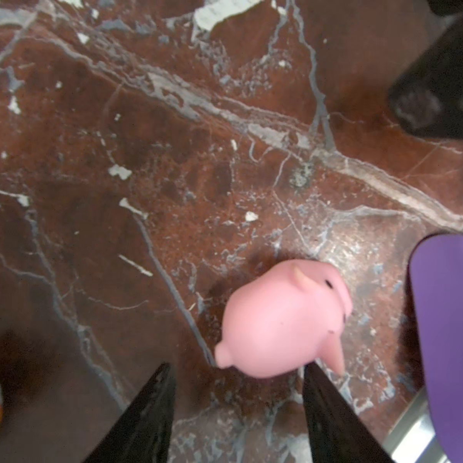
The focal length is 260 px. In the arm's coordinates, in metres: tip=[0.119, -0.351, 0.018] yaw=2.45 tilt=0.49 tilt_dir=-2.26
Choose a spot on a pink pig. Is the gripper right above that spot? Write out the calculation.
Pink pig: at (282, 320)
Spot straight below the gripper: (236, 364)
Error right in the picture ≈ 0.014 m
Error up in the picture ≈ 0.025 m
Picture right, in the arm's axes = (cos(yaw), sin(yaw)) = (cos(2.45), sin(2.45)) = (-0.770, 0.638)
Picture up, in the arm's axes = (-sin(yaw), cos(yaw)) = (-0.638, -0.770)
Move = error right * picture right + error up * picture up = 0.014 * (-0.770, 0.638) + 0.025 * (-0.638, -0.770) = (-0.027, -0.010) m
Target = tip + move = (0.119, -0.351) + (-0.027, -0.010) = (0.092, -0.361) m
Length of the move = sqrt((-0.027)^2 + (-0.010)^2) = 0.029 m
Lined up (within 0.02 m)? 0.029 >= 0.02, so no
